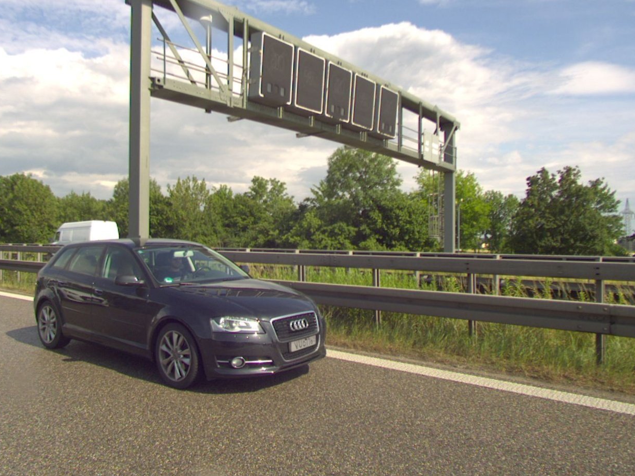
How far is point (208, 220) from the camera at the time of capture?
51.6 meters

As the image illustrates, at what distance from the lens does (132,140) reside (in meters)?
12.4

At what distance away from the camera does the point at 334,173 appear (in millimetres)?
38069

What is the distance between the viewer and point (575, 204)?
131 ft

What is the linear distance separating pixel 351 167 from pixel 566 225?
16079 mm

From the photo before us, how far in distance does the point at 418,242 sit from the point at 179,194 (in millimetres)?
24011

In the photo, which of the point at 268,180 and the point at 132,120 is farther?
the point at 268,180

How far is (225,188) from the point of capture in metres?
59.6

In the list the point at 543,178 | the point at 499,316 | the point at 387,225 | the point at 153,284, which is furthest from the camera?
the point at 543,178

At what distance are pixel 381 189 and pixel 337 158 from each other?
3899mm

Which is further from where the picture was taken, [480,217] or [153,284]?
[480,217]

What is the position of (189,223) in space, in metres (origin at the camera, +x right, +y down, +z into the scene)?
(-12.22, -1.35, 48.18)

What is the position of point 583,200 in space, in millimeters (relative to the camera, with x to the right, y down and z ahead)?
(18941, -2693, 40386)

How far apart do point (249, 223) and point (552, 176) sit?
2461 centimetres

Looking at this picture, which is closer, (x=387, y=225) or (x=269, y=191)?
(x=387, y=225)

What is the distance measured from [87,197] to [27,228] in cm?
1517

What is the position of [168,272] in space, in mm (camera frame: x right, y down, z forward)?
(-2069, 469, 6991)

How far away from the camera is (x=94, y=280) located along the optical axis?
5346 mm

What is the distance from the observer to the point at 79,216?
60.4 m

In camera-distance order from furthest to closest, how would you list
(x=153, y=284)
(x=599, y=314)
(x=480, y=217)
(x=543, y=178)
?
(x=480, y=217) > (x=543, y=178) > (x=153, y=284) > (x=599, y=314)

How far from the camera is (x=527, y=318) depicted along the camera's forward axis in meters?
6.02

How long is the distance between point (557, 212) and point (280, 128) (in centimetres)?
2915

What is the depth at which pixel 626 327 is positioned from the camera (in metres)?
5.52
